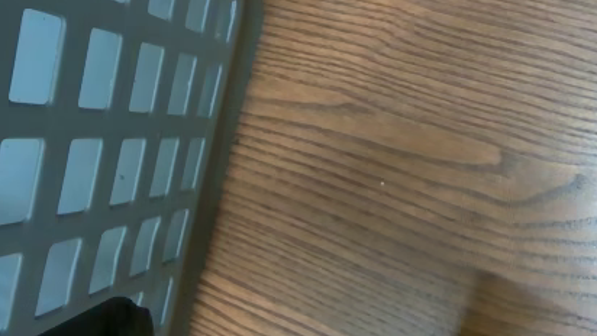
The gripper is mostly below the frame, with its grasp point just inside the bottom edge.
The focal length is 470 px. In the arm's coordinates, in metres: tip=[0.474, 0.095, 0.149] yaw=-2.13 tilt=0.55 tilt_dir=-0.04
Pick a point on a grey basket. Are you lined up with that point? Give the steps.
Grey basket: pixel (83, 5)
Spot straight below the gripper: (453, 232)
Offset right in the image ≈ -0.094 m
Offset up in the image ≈ 0.080 m
Image right, in the arm's axes = (cos(yaw), sin(yaw)) = (cos(-2.13), sin(-2.13)) = (-0.531, -0.848)
Image up, in the arm's axes = (-sin(yaw), cos(yaw)) = (0.848, -0.531)
Move = offset right · image right + offset up · image up = -0.094 · (-0.531, -0.848) + 0.080 · (0.848, -0.531) = (0.118, 0.037) m
Goal = tip + move = (0.474, 0.095) + (0.118, 0.037) = (0.592, 0.132) m
Length of the move = √(0.118² + 0.037²) = 0.124 m
Lined up (within 0.02 m)? 0.124 ≥ 0.02, so no
